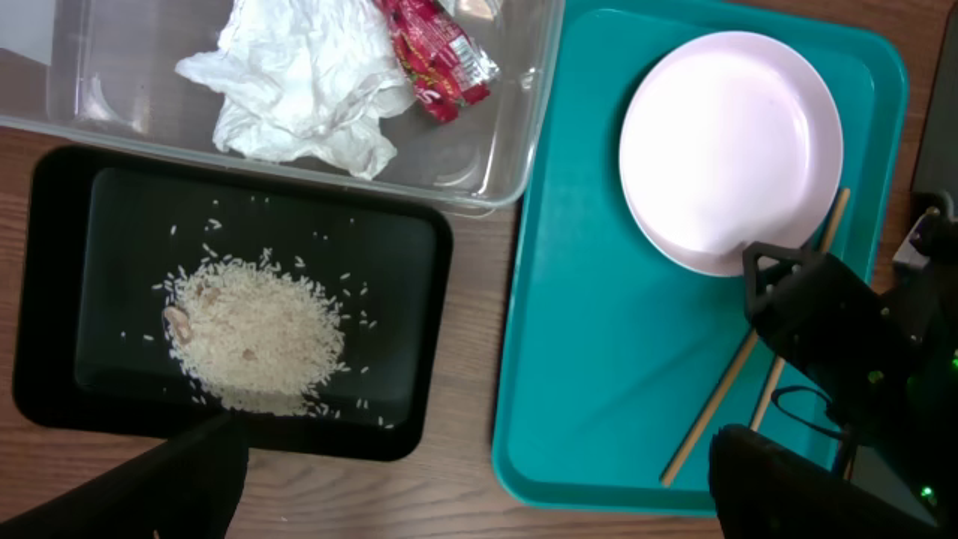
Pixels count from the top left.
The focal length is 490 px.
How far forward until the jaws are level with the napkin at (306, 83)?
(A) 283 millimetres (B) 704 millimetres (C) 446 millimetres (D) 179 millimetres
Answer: (A) 283 millimetres
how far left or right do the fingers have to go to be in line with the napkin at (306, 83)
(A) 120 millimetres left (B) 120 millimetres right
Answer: (A) 120 millimetres left
